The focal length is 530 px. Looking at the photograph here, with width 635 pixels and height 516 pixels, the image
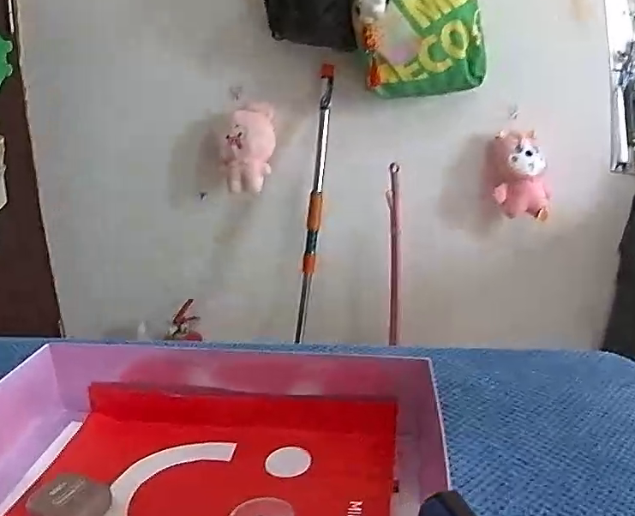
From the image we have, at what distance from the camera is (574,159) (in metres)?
1.408

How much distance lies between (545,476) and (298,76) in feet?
4.079

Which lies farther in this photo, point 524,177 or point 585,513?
point 524,177

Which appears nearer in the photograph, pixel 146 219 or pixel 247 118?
pixel 247 118

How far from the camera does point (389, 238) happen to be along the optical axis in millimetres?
1488

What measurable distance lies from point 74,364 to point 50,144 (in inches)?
50.62

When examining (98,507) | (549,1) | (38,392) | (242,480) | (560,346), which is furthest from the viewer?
(560,346)

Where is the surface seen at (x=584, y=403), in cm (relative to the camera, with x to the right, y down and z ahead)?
(25.4, 11.9, 43.2)

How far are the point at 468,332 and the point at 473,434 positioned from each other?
1.200 meters

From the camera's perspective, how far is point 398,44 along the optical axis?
3.950ft

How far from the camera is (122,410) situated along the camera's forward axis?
40.3 centimetres

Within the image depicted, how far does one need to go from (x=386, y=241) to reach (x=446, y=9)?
2.156 ft

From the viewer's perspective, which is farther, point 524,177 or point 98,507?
point 524,177

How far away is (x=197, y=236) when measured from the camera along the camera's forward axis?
152.0 centimetres

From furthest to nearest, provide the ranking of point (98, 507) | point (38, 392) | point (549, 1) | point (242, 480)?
point (549, 1) > point (38, 392) > point (242, 480) > point (98, 507)

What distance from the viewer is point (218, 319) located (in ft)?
5.224

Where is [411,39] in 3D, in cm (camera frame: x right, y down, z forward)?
(24.9, -53.3, 119.7)

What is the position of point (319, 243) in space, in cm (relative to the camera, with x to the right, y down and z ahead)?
(0.6, -4.0, 149.0)

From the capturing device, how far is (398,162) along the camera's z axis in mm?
1430

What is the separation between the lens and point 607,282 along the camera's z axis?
4.875 feet

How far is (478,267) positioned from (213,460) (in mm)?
1266

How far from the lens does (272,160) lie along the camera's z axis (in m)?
1.447

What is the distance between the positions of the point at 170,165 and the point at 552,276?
1.173 meters
